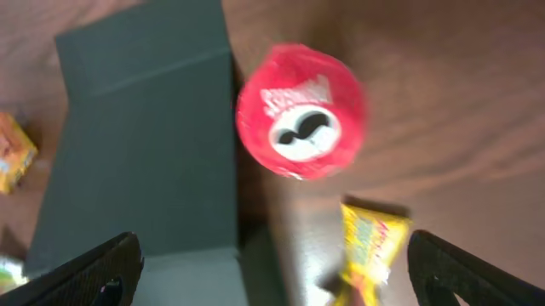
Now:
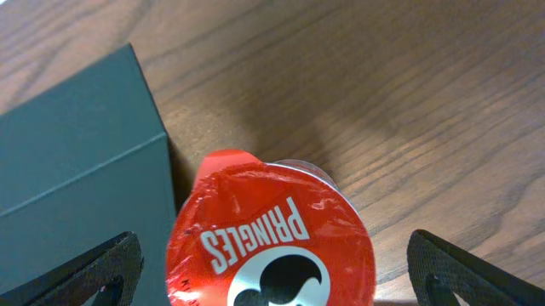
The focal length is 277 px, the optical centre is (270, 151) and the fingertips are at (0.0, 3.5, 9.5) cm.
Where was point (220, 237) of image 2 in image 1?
[272, 93]
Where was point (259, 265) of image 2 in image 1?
[295, 114]
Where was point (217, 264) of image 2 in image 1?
[268, 109]
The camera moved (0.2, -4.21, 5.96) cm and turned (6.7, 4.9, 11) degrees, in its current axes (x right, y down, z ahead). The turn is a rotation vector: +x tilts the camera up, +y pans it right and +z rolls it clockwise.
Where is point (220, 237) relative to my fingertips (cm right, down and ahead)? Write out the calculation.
Same point in image 1: (272, 93)
Lens distortion: small
Corrected for the turn = (272, 93) rotated by (-6.7, -4.9, -11) degrees = (241, 129)
Shift in y = 129 - 237 = -108 px
Pixels from centre = 129 - 151 = -22 px
Depth = (focal length · move down - pixels from centre · move ahead) / shift = (277 · (-4.21) - (-22) · 5.96) / (-108) = (-1166.17 - (-131.12)) / (-108) = -1035.05 / (-108) = 9.6 cm
Right of the camera = (x - centre x) · depth / focal length = (220 - 270) · 9.6 / 277 = -1.7 cm
Down from the camera = (y - centre y) · depth / focal length = (237 - 151) · 9.6 / 277 = 3.0 cm
From the fingertips = (right, down, depth) - fingertips = (-1.7, 3.0, 9.6) - (0.0, 3.5, 9.5) = (-1.7, -0.5, 0.1) cm
Would closing now pinch that exact spot? yes
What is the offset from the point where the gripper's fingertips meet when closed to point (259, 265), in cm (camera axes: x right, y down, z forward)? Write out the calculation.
Same point in image 1: (295, 114)
Lens distortion: small
Corrected for the turn = (295, 114) rotated by (-6.7, -4.9, -11) degrees = (267, 145)
Shift in y = 145 - 265 = -120 px
Pixels from centre = 145 - 151 = -6 px
Depth = (focal length · move down - pixels from centre · move ahead) / shift = (277 · (-4.21) - (-6) · 5.96) / (-120) = (-1166.17 - (-35.76)) / (-120) = -1130.41 / (-120) = 9.4 cm
Right of the camera = (x - centre x) · depth / focal length = (259 - 270) · 9.4 / 277 = -0.4 cm
Down from the camera = (y - centre y) · depth / focal length = (265 - 151) · 9.4 / 277 = 3.9 cm
From the fingertips = (right, down, depth) - fingertips = (-0.4, 3.9, 9.4) - (0.0, 3.5, 9.5) = (-0.4, 0.4, -0.1) cm
Would closing now pinch that exact spot? yes
